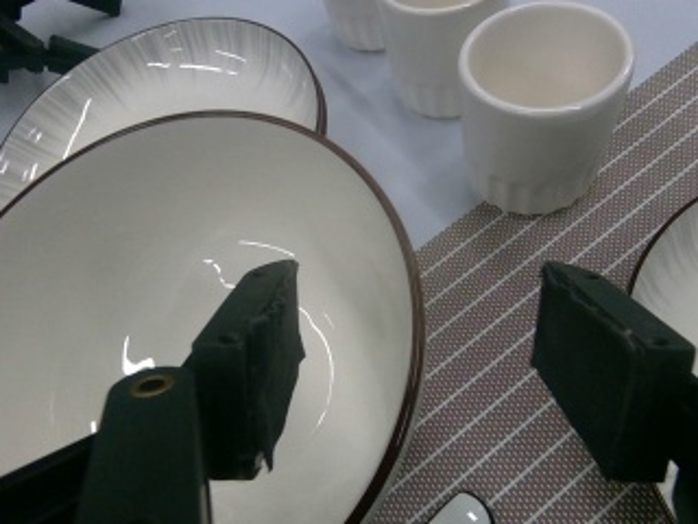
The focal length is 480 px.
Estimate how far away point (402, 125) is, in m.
0.27
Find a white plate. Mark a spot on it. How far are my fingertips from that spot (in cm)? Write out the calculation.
Where the fingertips would meet: pixel (412, 290), depth ≈ 11.2 cm
White plate: pixel (199, 64), depth ≈ 28.3 cm
Ahead = object depth − fingertip depth = 28.3 − 11.2 = 17.1 cm
Right of the fingertips ≈ -11.4 cm
Down from the fingertips ≈ -12.5 cm
Total distance = √(ahead² + right² + down²) = √(17.1² + (-11.4)² + (-12.5)²) = 24.1 cm
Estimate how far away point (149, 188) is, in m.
0.14
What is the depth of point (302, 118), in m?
0.24
